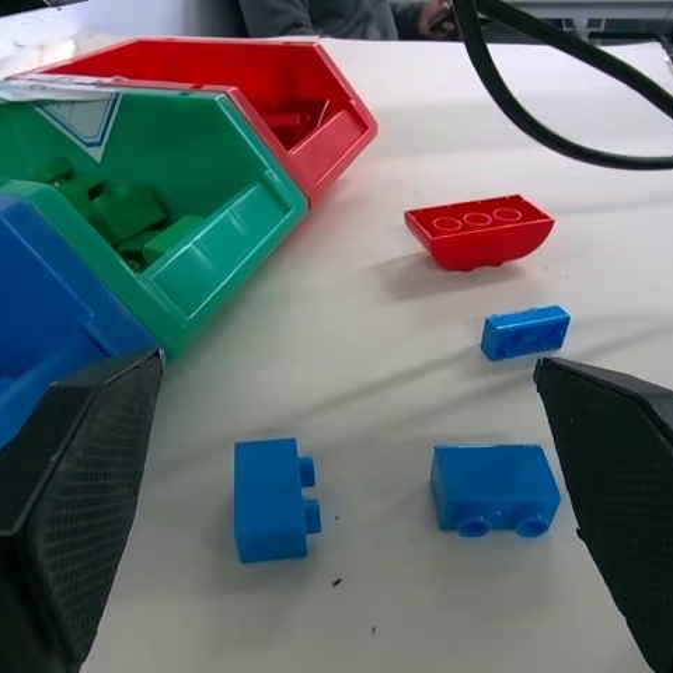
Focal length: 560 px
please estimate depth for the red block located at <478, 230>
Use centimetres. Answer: 25.0 centimetres
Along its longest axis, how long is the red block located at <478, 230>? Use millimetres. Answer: 61 millimetres
